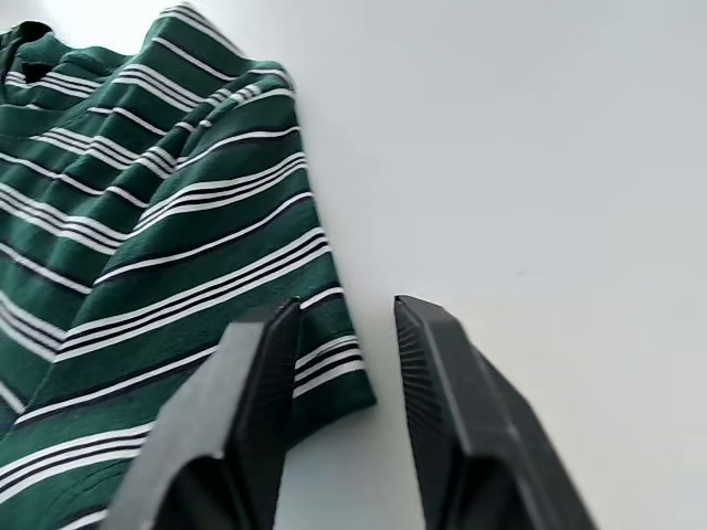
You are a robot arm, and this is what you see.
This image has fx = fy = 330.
Along the viewing direction, how far away is the spot at [53, 509]?
8.4 centimeters
Say the depth of the spot at [229, 242].
11.6 centimeters
Need depth of the spot at [482, 297] from the camera.
9.9 centimeters
Is the spot at [126, 141] set back farther from the camera than the spot at [56, 356]? True or false?
true
what is distance of the spot at [250, 201] to the camera
12.1 centimeters
i need the depth for the spot at [356, 338]
9.8 centimeters
What's the spatial distance between the spot at [53, 509] and the spot at [356, 338]?
9.0 centimeters
